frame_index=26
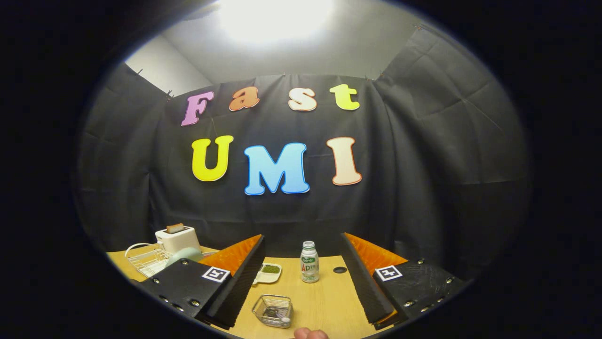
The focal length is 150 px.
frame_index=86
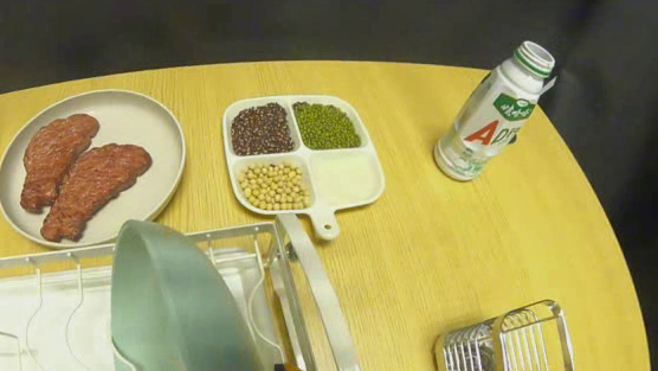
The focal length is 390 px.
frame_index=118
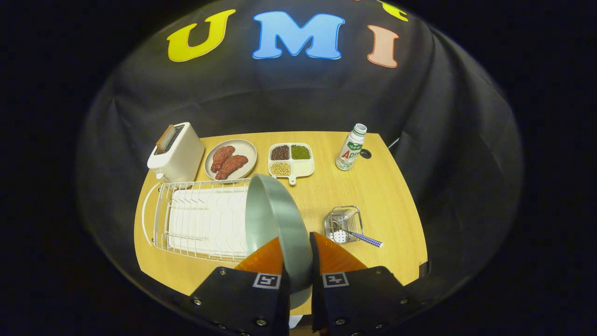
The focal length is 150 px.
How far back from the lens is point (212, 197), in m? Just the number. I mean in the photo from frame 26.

0.748

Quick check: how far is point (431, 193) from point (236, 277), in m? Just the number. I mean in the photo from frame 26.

0.786

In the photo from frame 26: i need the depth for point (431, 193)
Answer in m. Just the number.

0.537

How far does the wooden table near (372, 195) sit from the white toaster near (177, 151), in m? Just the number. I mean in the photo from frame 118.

0.657

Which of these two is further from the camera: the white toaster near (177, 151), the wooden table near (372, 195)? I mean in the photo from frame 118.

wooden table

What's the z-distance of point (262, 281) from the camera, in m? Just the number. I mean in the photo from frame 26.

0.398

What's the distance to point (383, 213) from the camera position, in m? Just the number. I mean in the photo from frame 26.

0.744

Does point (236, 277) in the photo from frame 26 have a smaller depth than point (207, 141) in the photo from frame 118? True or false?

True.

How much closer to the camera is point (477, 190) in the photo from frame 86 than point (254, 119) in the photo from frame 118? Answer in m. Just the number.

0.191

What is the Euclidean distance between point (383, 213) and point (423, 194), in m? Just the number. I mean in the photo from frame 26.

0.255

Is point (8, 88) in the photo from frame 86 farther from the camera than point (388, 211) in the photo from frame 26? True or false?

False.

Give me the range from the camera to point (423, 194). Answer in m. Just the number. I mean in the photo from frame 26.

0.578

